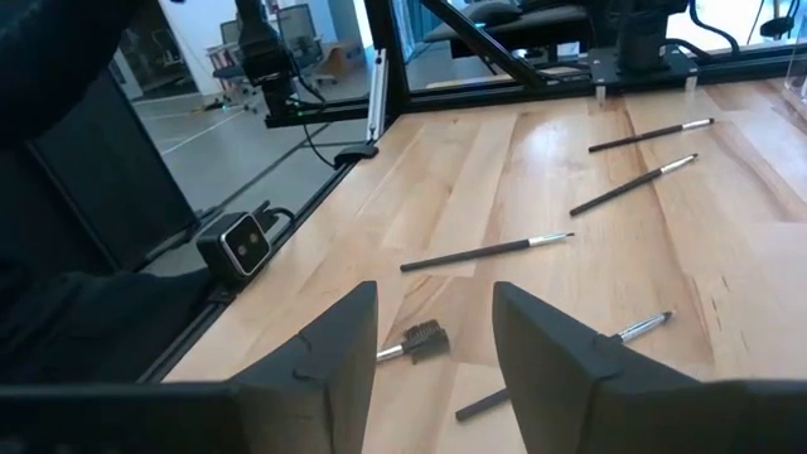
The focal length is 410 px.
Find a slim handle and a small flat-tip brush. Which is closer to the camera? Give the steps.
Slim handle: pixel (469, 415), depth ~ 21.8 cm
Small flat-tip brush: pixel (424, 344), depth ~ 26.2 cm
Comparison: 21.8 < 26.2
Closer: slim handle
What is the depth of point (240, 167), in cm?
314.9
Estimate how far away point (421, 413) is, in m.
0.226
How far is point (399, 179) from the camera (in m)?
0.483
